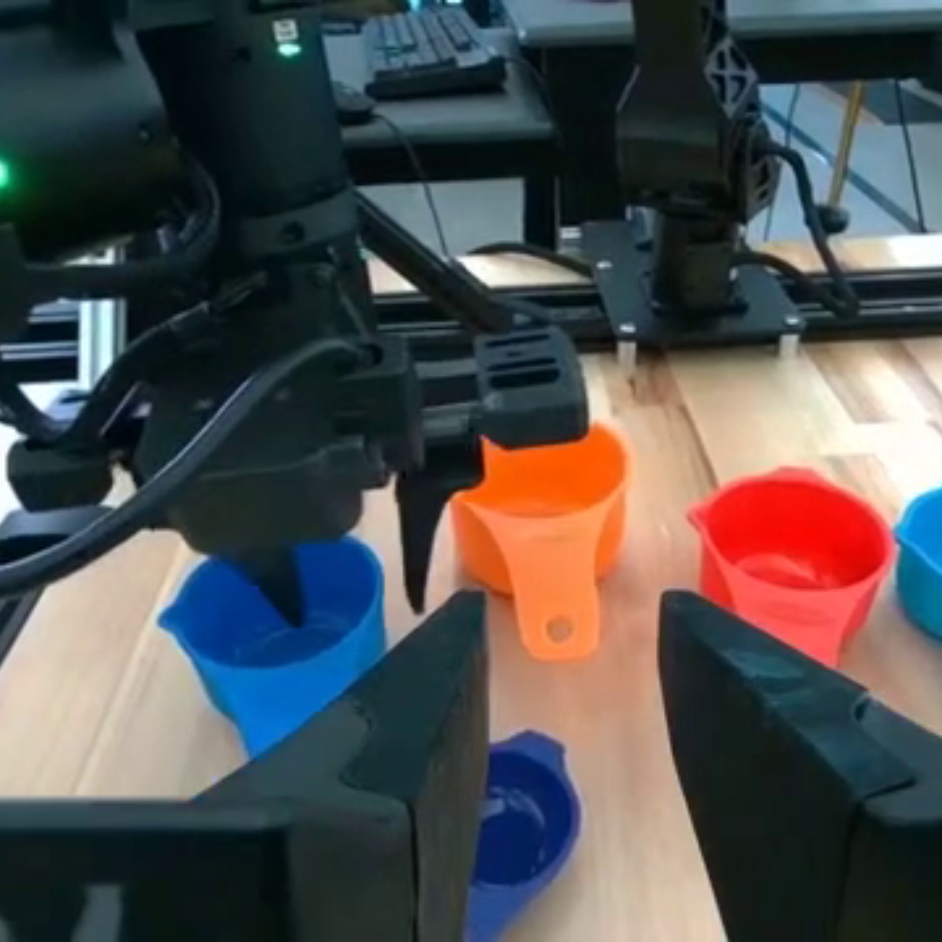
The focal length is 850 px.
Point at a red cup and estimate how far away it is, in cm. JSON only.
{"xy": [799, 545], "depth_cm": 37.9}
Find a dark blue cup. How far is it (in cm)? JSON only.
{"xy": [304, 671], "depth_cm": 28.8}
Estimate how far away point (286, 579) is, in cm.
31.3
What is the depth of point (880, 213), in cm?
285.3
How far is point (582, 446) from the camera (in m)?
0.396
